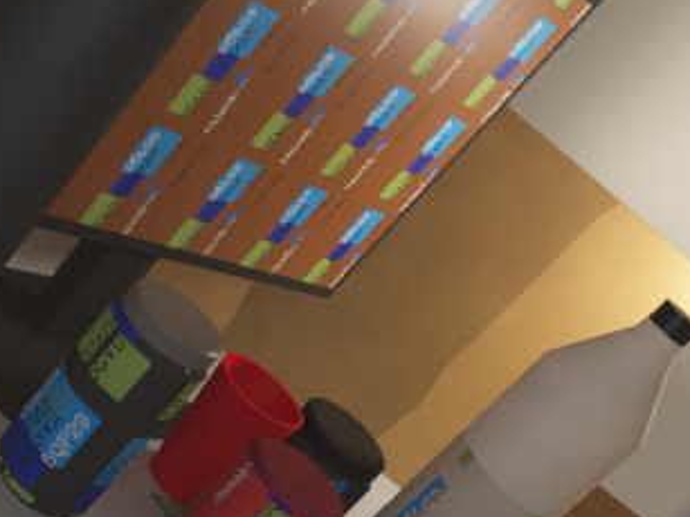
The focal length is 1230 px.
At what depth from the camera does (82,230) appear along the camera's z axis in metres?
0.79

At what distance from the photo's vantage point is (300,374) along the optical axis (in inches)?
44.38

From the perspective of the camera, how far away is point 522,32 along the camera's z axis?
0.97 metres

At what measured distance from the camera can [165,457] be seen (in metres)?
0.84

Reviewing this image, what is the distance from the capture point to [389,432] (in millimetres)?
1148

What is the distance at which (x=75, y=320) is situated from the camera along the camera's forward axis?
2.875ft

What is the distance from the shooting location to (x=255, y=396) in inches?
34.28

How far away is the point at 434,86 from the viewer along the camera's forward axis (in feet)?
3.10
